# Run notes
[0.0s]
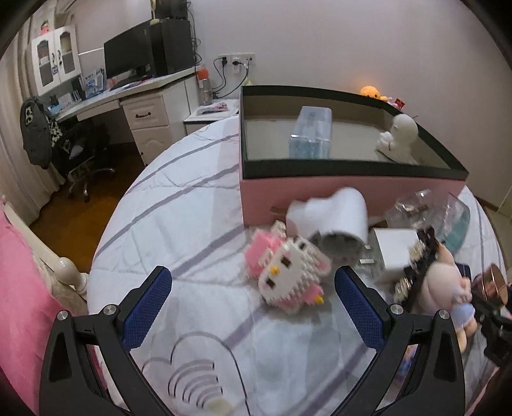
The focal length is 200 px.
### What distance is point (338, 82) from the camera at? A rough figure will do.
39 in.

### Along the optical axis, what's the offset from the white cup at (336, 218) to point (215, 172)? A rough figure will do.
4 in.

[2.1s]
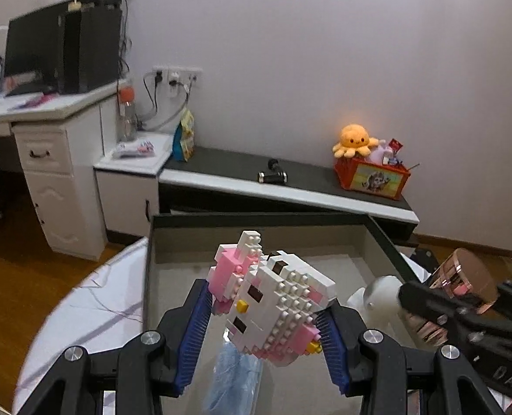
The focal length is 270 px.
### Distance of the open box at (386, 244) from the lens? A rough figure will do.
12 in.

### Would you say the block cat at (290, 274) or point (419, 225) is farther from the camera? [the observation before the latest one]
Point (419, 225).

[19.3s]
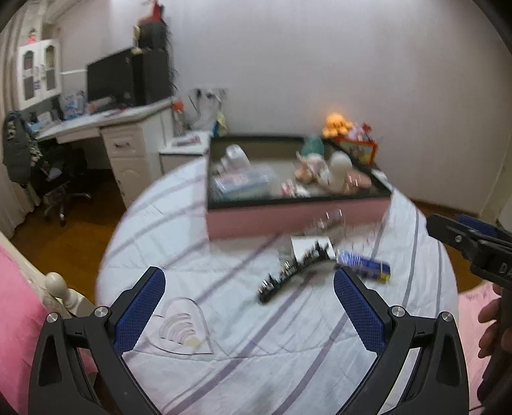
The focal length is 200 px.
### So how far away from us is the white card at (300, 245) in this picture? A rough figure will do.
9 in.

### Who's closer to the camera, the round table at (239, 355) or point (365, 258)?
The round table at (239, 355).

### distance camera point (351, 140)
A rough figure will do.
46 in.

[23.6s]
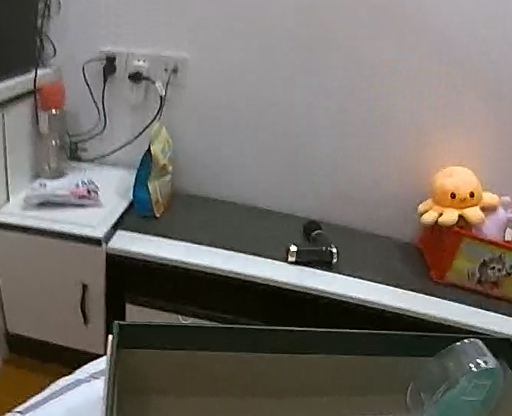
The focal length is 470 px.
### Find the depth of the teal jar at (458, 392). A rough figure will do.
10 in.

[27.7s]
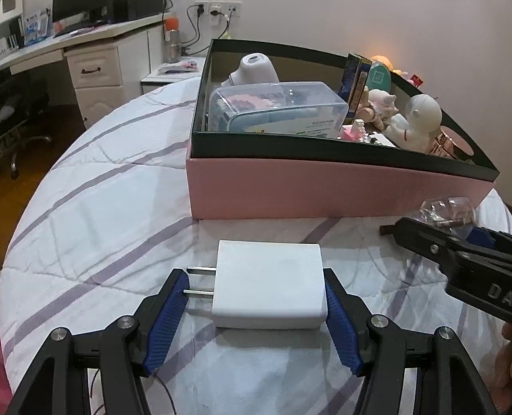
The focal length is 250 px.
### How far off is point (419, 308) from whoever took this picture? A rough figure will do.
5 in.

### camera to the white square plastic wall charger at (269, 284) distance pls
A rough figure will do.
4 in.

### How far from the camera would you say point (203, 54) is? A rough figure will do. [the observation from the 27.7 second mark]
46 in.

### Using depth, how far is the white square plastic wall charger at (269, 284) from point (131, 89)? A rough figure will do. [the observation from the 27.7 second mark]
44 in.

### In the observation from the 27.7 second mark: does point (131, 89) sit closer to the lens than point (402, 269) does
No.

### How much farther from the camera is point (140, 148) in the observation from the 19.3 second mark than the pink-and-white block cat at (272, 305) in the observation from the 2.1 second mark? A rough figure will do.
35 in.

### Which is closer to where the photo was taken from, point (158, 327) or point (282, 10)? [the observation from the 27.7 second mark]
Point (158, 327).

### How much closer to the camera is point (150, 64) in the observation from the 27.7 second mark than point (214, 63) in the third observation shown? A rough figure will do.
6 in.

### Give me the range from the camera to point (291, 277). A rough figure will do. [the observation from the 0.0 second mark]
4 in.

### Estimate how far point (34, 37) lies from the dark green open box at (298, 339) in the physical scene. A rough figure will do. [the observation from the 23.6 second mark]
46 in.

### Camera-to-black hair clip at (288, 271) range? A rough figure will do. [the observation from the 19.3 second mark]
8 in.

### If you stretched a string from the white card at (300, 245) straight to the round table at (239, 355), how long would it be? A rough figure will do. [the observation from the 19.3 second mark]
6 in.

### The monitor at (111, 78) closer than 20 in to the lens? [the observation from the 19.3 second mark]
No.

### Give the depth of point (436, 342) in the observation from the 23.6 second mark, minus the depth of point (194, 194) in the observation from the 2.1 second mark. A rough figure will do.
-31 in.

